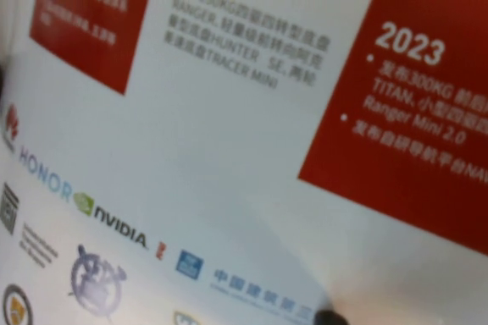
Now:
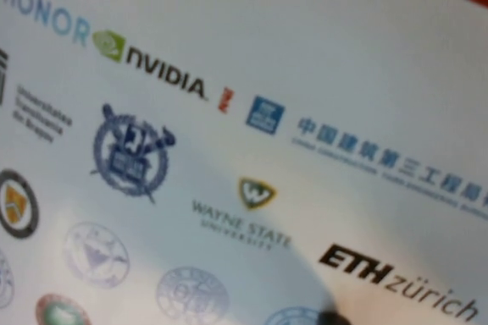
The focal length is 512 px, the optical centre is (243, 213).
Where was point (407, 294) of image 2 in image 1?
out of view
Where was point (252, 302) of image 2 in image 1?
out of view
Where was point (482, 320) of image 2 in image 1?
out of view
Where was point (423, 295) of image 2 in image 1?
out of view
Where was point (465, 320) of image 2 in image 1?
out of view
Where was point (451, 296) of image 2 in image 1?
out of view
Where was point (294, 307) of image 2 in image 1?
out of view
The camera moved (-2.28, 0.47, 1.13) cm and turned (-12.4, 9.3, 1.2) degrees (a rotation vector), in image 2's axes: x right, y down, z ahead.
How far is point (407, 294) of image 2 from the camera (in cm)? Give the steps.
Match in image 1: out of view, so can't triangulate
Depth by eye ≈ 11.3 cm
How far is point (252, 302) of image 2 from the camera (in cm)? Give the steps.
Match in image 1: out of view, so can't triangulate
Depth by eye ≈ 12.2 cm
